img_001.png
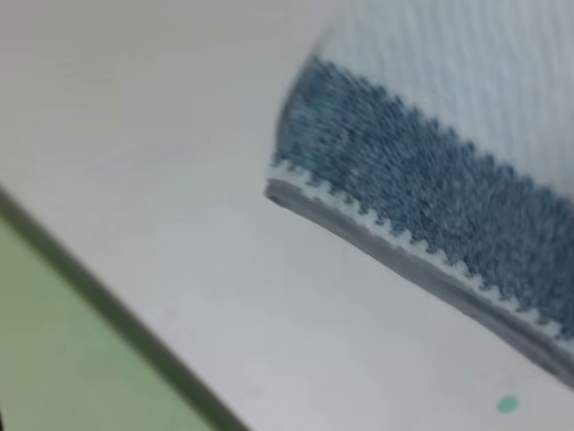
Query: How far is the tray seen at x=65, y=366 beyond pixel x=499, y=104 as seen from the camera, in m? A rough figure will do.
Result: 0.08 m
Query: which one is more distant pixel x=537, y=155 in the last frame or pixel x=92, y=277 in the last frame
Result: pixel x=92, y=277 in the last frame
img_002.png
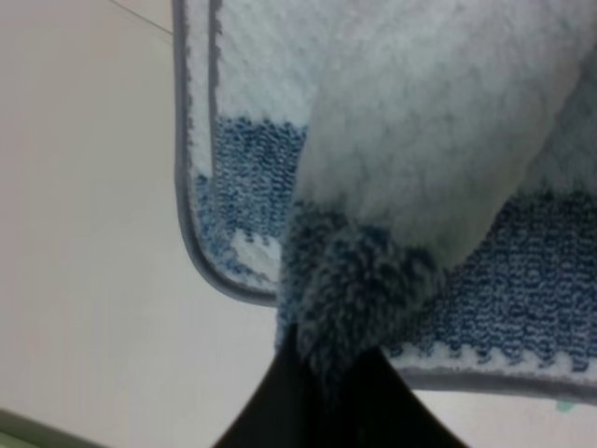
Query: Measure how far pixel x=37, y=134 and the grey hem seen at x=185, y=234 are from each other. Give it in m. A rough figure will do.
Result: 0.09 m
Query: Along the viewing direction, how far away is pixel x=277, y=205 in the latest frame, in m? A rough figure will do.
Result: 0.21 m
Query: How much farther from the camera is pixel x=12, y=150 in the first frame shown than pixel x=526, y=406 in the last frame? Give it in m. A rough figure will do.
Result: 0.19 m
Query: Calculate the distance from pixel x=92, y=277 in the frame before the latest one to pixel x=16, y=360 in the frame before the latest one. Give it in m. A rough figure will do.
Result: 0.06 m
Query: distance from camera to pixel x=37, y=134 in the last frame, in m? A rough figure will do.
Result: 0.26 m
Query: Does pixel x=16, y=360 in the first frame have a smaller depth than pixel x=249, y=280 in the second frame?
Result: no
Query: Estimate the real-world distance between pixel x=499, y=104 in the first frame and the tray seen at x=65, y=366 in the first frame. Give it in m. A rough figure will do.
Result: 0.23 m
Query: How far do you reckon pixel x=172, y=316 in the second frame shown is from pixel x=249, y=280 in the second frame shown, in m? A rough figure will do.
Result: 0.05 m
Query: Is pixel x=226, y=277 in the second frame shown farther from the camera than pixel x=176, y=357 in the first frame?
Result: no
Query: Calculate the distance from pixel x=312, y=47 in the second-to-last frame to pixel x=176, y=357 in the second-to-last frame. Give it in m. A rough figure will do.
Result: 0.16 m
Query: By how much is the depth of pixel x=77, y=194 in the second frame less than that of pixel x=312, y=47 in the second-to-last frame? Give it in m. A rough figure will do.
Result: 0.09 m
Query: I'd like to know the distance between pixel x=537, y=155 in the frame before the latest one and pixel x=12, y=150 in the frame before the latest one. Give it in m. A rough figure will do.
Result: 0.26 m
